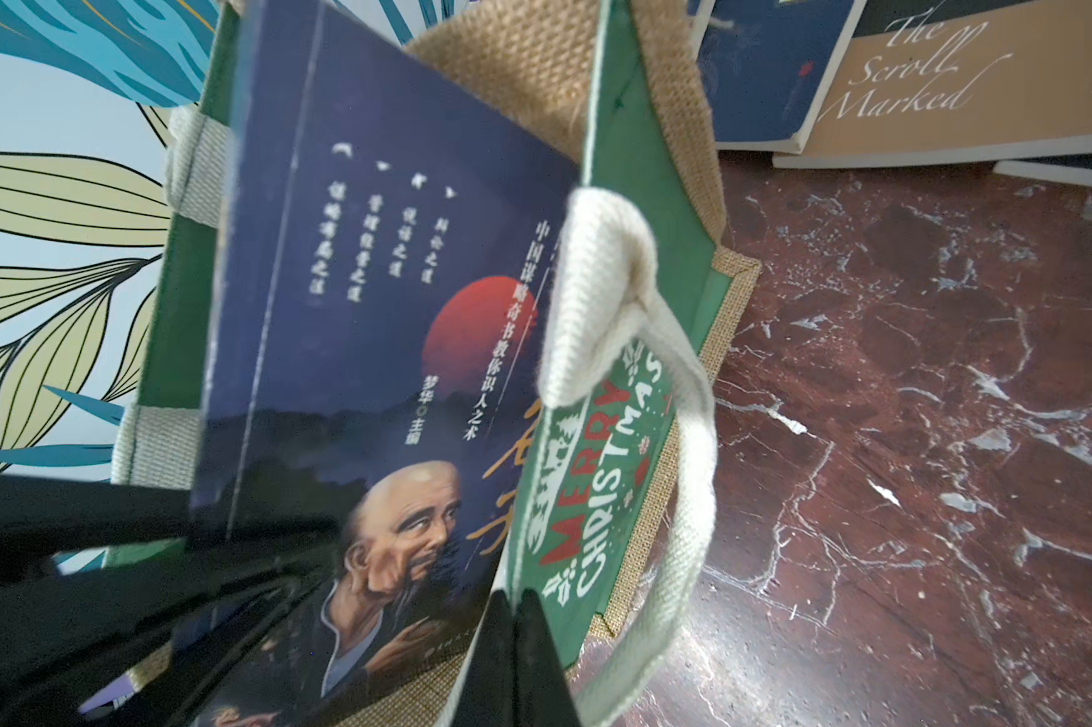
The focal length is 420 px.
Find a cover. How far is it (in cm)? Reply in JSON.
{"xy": [397, 207], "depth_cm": 9.6}
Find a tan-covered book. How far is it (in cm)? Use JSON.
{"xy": [962, 79], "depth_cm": 20.7}
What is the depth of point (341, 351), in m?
0.10
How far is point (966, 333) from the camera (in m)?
0.21
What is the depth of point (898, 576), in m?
0.22
